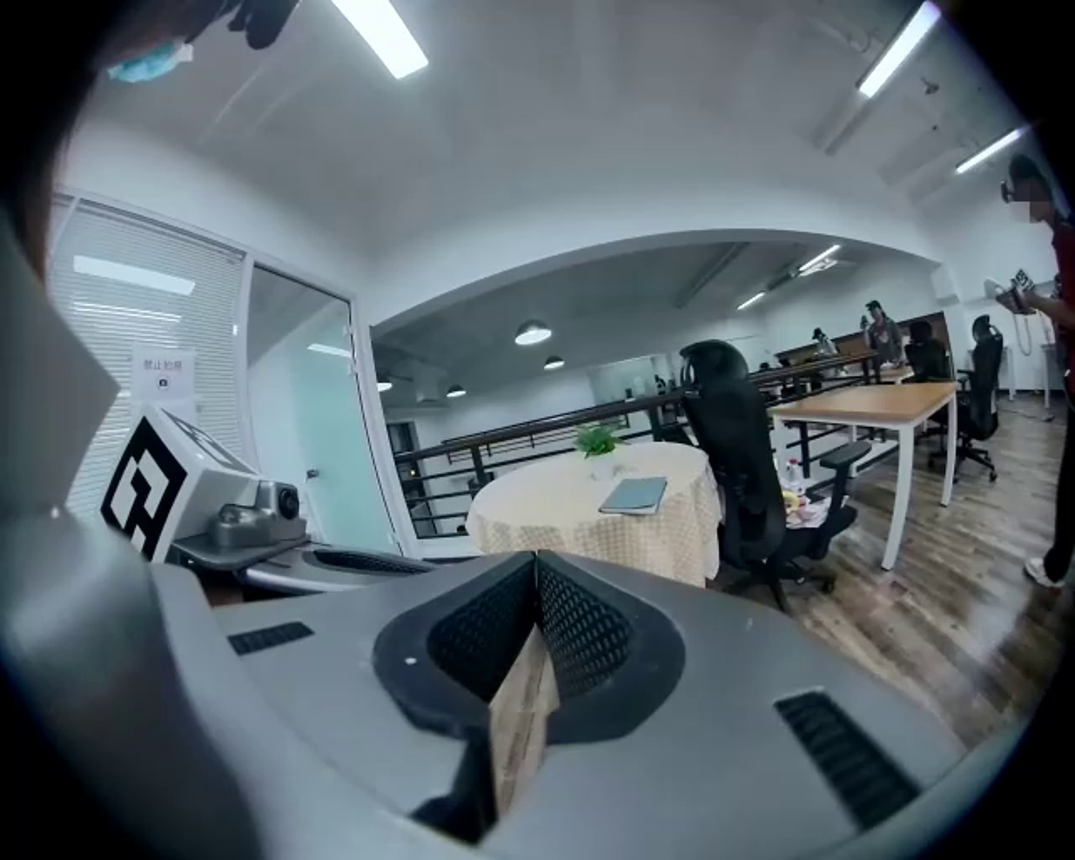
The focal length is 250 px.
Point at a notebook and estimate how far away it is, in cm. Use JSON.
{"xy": [637, 496], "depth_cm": 64.6}
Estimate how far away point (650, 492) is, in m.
0.64
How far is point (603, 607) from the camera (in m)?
0.07
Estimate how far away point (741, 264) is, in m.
3.29
